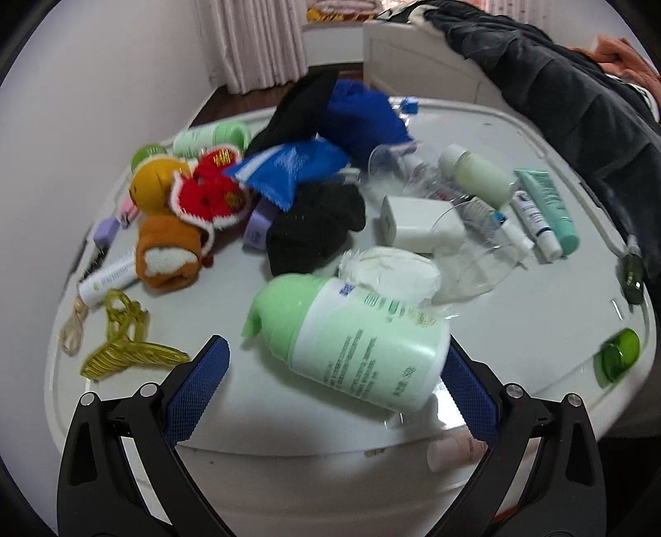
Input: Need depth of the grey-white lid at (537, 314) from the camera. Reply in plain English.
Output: Roughly 13.1 cm from the viewpoint.
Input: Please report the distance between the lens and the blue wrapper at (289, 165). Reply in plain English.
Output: The blue wrapper at (289, 165) sits about 15.5 cm away.
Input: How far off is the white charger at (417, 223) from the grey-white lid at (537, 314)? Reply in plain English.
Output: roughly 10.8 cm
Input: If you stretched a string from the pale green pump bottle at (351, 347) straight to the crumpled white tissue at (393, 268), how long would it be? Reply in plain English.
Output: roughly 5.9 cm
